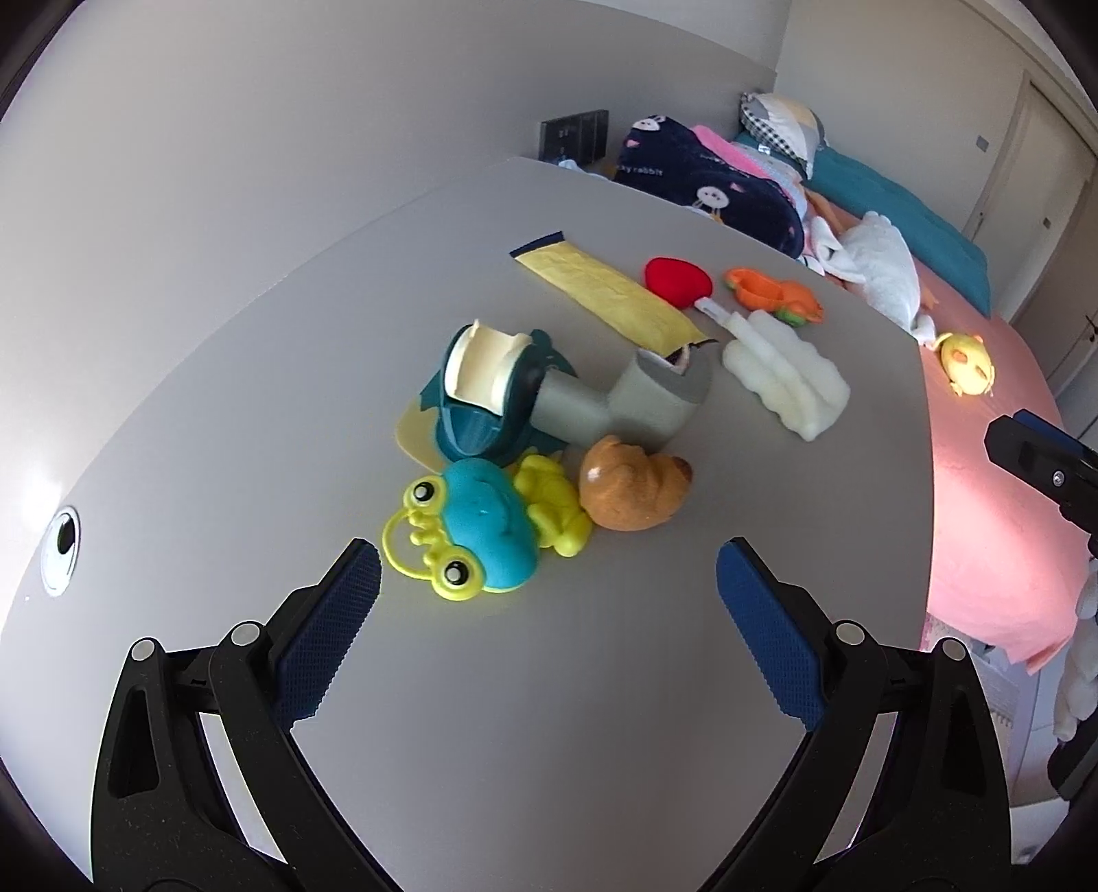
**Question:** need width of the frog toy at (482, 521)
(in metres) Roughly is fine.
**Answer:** 0.05

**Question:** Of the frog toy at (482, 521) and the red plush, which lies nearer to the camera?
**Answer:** frog toy

